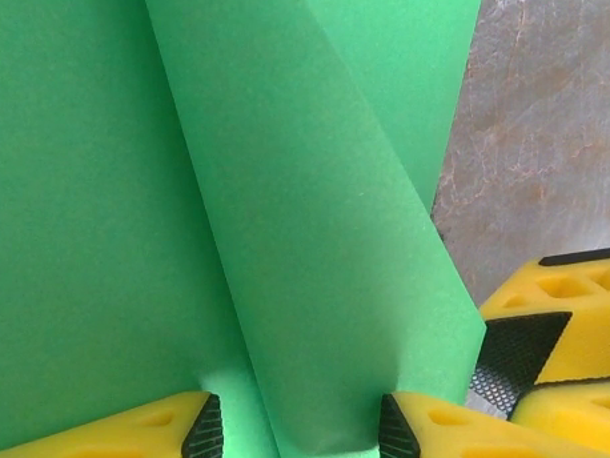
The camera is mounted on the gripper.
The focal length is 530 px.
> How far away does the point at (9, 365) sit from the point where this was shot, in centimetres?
Roughly 6.7 cm from the viewpoint.
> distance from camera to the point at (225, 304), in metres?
Estimated at 0.088 m.
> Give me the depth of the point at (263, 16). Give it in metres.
0.065 m or so.
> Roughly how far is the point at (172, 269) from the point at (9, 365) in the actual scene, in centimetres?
Around 2.5 cm.
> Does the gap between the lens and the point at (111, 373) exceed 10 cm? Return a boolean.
false
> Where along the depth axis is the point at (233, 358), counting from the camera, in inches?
3.6 in or so.
